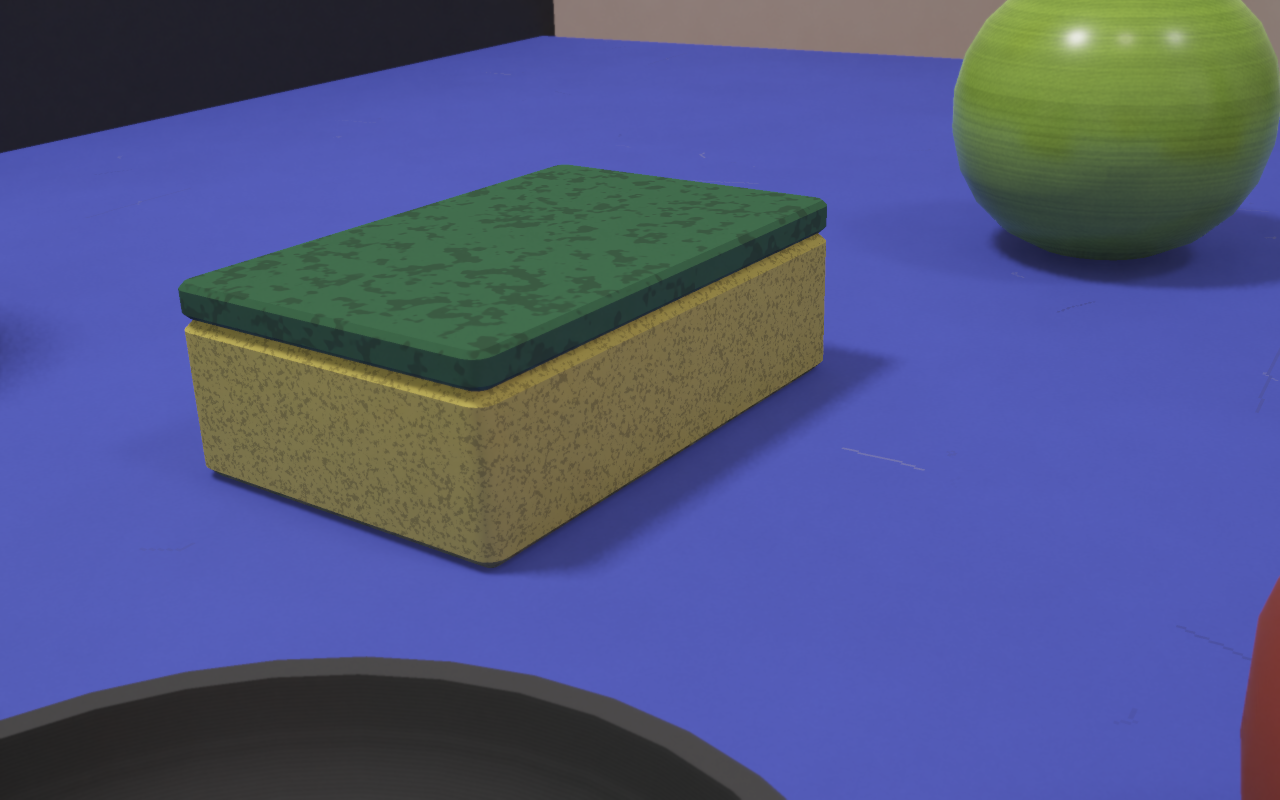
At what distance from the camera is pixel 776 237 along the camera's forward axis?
9.66 inches

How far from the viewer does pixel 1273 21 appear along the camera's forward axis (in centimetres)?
286.0

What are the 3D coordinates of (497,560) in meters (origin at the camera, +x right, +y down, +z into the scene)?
(-0.020, 0.023, 0.198)

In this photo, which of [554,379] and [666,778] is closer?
[666,778]

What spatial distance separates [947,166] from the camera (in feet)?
1.429

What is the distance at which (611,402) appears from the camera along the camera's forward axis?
8.38 inches

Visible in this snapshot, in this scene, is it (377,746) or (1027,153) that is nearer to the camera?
(377,746)

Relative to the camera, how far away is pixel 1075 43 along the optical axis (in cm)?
30.0

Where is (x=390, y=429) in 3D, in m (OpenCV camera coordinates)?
(-0.036, 0.004, 0.200)

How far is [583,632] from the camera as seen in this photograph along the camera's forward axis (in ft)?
0.602

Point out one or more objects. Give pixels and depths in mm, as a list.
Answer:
- sponge (504, 350): 189 mm

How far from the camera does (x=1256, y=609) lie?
18.4cm

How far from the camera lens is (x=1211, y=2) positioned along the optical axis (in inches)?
11.86

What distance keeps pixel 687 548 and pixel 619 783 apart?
0.287ft

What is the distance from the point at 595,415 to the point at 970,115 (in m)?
0.156

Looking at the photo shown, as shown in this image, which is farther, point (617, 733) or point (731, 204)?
point (731, 204)

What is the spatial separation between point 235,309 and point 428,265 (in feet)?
0.104
